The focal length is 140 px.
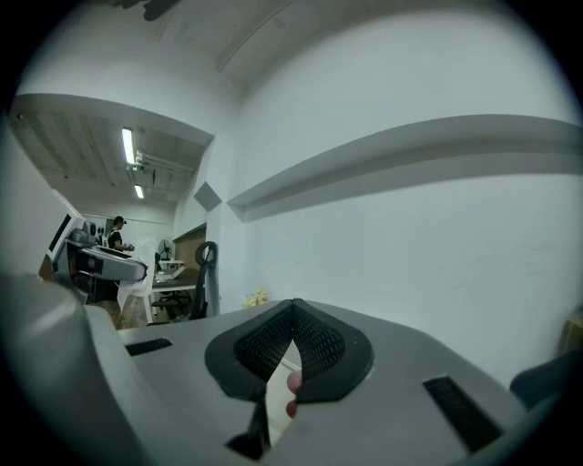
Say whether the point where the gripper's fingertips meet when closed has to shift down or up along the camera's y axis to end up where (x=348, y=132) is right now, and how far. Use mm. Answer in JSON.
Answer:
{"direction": "up", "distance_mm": 415}

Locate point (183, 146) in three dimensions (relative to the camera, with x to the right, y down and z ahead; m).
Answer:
(-2.213, -1.736, 2.087)

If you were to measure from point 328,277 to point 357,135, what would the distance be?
579 millimetres

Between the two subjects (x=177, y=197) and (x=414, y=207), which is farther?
(x=177, y=197)

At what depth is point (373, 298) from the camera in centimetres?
46.3

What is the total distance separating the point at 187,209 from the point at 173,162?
3.531ft

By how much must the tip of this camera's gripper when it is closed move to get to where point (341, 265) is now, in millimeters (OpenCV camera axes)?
(213, 88, 456)

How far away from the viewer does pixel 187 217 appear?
2297 mm

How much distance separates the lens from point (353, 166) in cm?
55.6

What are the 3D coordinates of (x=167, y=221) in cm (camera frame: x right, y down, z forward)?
(-484.8, -42.1, 422.3)

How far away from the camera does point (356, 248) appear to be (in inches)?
20.82

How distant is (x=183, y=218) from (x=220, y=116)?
8.211 ft

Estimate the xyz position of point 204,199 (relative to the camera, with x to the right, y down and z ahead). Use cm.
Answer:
(-77.4, -28.7, 107.0)

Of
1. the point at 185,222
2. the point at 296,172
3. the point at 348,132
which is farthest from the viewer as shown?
the point at 185,222

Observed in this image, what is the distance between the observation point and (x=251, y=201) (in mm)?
1006

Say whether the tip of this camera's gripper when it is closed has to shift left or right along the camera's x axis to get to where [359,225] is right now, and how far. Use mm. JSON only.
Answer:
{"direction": "right", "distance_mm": 278}

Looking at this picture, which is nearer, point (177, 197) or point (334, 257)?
point (334, 257)

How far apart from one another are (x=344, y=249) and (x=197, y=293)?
85.9cm

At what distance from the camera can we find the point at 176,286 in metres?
1.060

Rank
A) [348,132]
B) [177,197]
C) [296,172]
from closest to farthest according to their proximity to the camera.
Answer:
1. [348,132]
2. [296,172]
3. [177,197]

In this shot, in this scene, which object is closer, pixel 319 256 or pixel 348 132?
pixel 348 132

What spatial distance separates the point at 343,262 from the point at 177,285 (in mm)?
1495

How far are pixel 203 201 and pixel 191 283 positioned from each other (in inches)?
34.06

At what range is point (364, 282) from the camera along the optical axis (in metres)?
0.493

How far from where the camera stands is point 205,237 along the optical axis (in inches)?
69.44

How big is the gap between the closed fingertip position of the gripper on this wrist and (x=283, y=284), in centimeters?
69.5

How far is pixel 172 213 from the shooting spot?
4.387m
